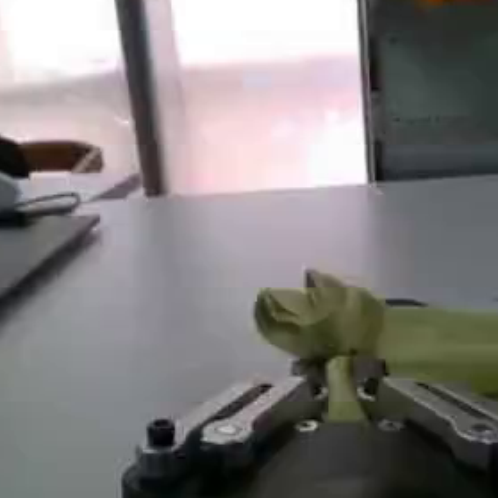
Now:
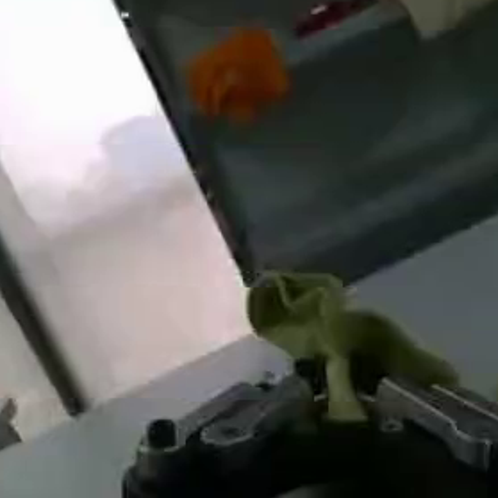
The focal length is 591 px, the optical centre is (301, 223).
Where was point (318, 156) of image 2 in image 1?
[477, 82]
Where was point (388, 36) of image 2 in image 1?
out of view
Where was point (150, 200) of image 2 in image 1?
[296, 70]
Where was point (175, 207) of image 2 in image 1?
[316, 86]
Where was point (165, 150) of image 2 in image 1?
[327, 27]
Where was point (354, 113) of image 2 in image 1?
out of view
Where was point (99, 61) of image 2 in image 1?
out of view
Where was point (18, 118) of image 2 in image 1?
out of view
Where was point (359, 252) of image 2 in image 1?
hidden
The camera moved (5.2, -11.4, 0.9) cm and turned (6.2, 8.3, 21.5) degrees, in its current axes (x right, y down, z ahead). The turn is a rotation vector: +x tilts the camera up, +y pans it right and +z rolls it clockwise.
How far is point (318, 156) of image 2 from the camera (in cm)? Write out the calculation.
Match in image 1: (477, 82)
Lens distortion: small
Without the rotation = (477, 82) rotated by (-6.2, -8.3, -21.5) degrees = (337, 113)
Parallax in y = 113 - 156 = -43 px
Pixels from centre = 113 - 223 = -110 px
Depth = (focal length · move down - pixels from centre · move ahead) / parallax = (591 · (-11.4) - (-110) · 0.9) / (-43) = (-6737.4 - (-99)) / (-43) = -6638.4 / (-43) = 154.4 cm
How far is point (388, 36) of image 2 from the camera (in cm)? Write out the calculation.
Match in image 1: out of view, so can't triangulate
Estimated depth ≈ 151.9 cm
